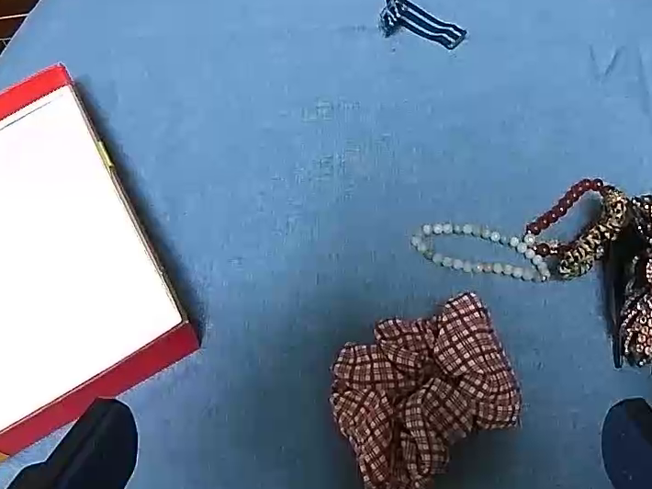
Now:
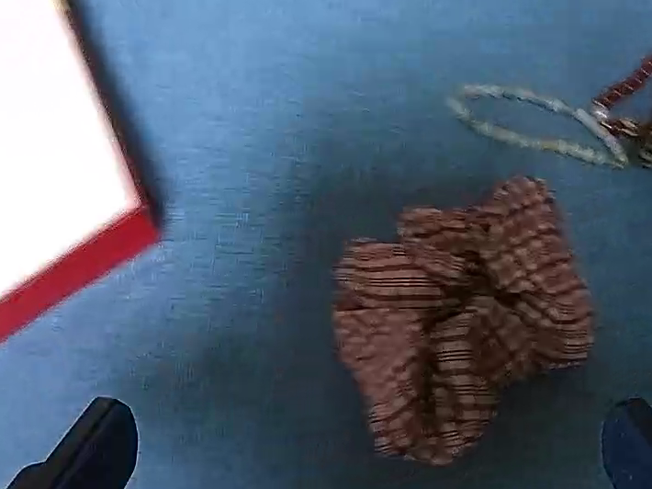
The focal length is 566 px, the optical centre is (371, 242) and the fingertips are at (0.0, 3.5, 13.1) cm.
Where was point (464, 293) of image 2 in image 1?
[420, 377]
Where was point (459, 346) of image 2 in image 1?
[416, 411]
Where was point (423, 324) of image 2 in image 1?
[391, 399]
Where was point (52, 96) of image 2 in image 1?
[104, 233]
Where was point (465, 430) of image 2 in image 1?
[423, 469]
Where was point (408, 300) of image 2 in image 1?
[380, 383]
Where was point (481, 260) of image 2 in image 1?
[432, 354]
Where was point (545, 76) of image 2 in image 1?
[487, 214]
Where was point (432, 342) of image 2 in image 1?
[398, 410]
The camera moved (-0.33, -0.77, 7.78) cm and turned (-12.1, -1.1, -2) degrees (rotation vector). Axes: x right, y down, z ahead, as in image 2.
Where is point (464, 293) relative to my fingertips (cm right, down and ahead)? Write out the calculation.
In image 1: (420, 377)
Lens distortion: small
Without the rotation = (420, 377) rotated by (12.1, 1.1, 2) degrees = (427, 257)
Disparity in x = 427 − 464 = -37 px
Pixels from centre = 427 − 371 = 56 px
Depth = (focal length × move right − pixels from centre × move ahead) ÷ disparity = (566 × (-0.33) − 56 × 7.78) ÷ (-37) = (-186.78 − 435.68) ÷ (-37) = -622.46 ÷ (-37) = 16.8 cm
Right of the camera = (x − centre x) × depth ÷ focal length = (464 − 371) × 16.8 ÷ 566 = 2.8 cm
Down from the camera = (y − centre y) × depth ÷ focal length = (293 − 242) × 16.8 ÷ 566 = 1.5 cm
Offset = (right, down, depth) − fingertips = (2.8, 1.5, 16.8) − (0.0, 3.5, 13.1) = (2.8, -2.0, 3.7) cm
Between the fingers? no
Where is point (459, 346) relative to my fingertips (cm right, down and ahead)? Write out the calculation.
In image 1: (416, 411)
Lens distortion: too large to triangulate
Depth by eye ≈ 16.1 cm
Right of the camera = (x − centre x) × depth ÷ focal length = (459 − 371) × 16.1 ÷ 566 = 2.5 cm
Down from the camera = (y − centre y) × depth ÷ focal length = (346 − 242) × 16.1 ÷ 566 = 3.0 cm
Offset = (right, down, depth) − fingertips = (2.5, 3.0, 16.1) − (0.0, 3.5, 13.1) = (2.5, -0.5, 3.0) cm
Between the fingers? no
